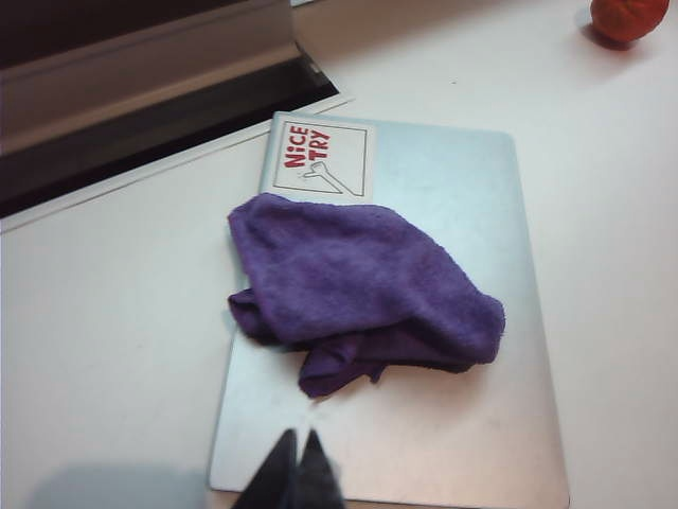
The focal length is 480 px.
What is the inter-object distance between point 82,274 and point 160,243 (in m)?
0.06

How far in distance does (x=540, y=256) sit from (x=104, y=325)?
1.168 ft

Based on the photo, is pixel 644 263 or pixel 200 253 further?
pixel 644 263

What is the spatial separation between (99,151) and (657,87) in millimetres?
590

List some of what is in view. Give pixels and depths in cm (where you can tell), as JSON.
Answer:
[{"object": "orange fruit", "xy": [630, 16]}, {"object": "purple rag", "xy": [354, 286], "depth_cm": 30.1}, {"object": "silver-grey laptop", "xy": [445, 191], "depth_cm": 41.8}]

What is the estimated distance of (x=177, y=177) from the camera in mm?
430

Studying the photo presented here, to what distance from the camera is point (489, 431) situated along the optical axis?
0.32 m

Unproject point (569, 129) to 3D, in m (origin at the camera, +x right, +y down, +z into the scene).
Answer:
(0.227, -0.129, 0.497)

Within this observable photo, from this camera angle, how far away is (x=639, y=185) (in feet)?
1.53

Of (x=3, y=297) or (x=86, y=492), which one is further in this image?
(x=3, y=297)

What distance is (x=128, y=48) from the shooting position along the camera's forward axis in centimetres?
44.4

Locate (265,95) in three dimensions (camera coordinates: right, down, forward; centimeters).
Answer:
(-8.4, -16.2, 49.0)

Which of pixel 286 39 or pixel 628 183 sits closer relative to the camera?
pixel 628 183

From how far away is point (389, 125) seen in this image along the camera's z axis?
1.484 feet

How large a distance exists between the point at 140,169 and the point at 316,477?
40.9cm

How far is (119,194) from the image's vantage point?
1.369 ft

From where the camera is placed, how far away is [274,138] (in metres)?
0.43

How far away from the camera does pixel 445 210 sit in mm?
408
